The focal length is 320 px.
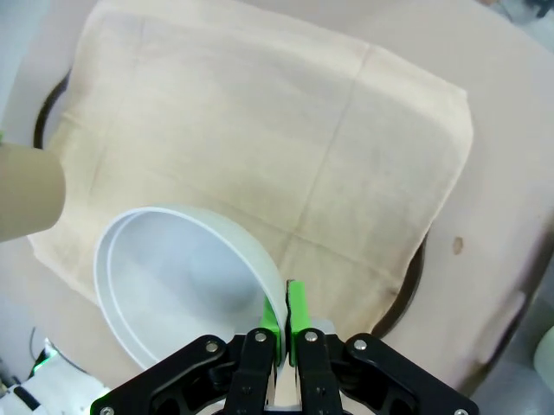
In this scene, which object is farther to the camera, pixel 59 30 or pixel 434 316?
pixel 59 30

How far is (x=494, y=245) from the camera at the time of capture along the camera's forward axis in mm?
215

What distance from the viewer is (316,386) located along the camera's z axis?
0.081 meters

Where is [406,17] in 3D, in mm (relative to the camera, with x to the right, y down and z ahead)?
(120, -174, 219)

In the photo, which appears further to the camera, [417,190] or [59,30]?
[59,30]

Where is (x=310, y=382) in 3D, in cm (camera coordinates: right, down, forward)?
(1.2, 4.8, 8.2)

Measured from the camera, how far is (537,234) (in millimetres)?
203

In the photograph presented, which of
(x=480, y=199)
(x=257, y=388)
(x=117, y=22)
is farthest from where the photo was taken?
(x=117, y=22)

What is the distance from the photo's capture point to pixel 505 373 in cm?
22.0

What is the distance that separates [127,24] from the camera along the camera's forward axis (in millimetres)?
275

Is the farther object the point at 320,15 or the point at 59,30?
the point at 59,30

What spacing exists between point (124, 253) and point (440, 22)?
305 millimetres

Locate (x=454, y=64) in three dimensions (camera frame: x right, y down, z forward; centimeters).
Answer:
(15.7, -12.8, 21.2)

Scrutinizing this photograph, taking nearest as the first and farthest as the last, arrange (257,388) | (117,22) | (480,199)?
(257,388)
(480,199)
(117,22)

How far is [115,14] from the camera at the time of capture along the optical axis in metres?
0.275

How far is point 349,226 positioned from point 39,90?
448mm

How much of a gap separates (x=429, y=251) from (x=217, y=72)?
24.2 centimetres

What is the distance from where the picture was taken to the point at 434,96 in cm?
21.7

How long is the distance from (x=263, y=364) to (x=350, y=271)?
0.170 m

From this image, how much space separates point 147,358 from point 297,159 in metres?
0.186

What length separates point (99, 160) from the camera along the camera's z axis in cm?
30.0

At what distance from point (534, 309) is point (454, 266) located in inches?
4.14

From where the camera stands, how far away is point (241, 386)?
8.3 centimetres
